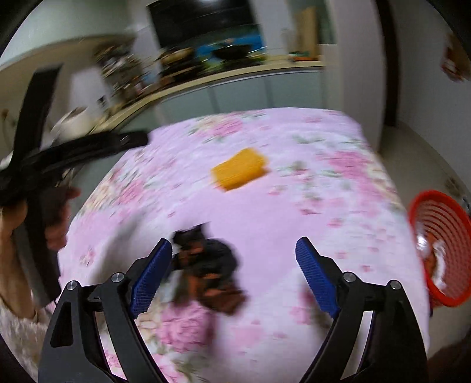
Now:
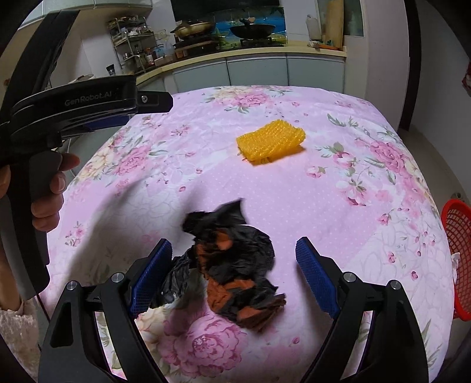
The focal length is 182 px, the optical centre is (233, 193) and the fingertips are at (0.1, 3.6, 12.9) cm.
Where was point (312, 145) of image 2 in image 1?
[276, 166]
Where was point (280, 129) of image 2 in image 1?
[246, 157]
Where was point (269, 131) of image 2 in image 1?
[238, 160]
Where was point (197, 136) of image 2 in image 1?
[182, 168]
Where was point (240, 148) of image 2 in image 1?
[214, 177]
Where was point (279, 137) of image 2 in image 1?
[245, 164]
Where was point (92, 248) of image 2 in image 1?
[103, 266]
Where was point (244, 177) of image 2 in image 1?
[218, 201]
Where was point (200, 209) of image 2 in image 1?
[185, 229]
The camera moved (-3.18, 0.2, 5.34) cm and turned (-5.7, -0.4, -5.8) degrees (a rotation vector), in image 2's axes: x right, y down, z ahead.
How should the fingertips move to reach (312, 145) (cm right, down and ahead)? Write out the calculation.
Same point in image 1: (276, 166)
Lens distortion: too large to triangulate
Depth ≈ 22.4 cm
Right of the camera ≈ 10.7 cm
Down from the camera ≈ -6.5 cm
From the fingertips = (right, down, depth) - fingertips = (10.7, -6.5, 22.4) - (0.1, 3.6, 12.9) = (10.6, -10.1, 9.5) cm
Between the fingers? no
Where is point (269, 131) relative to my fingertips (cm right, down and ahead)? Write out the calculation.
Same point in image 1: (238, 160)
Lens distortion: too large to triangulate
Depth ≈ 23.1 cm
Right of the camera ≈ 4.8 cm
Down from the camera ≈ -8.4 cm
From the fingertips = (right, down, depth) - fingertips = (4.8, -8.4, 23.1) - (0.1, 3.6, 12.9) = (4.7, -12.0, 10.2) cm
Between the fingers? no
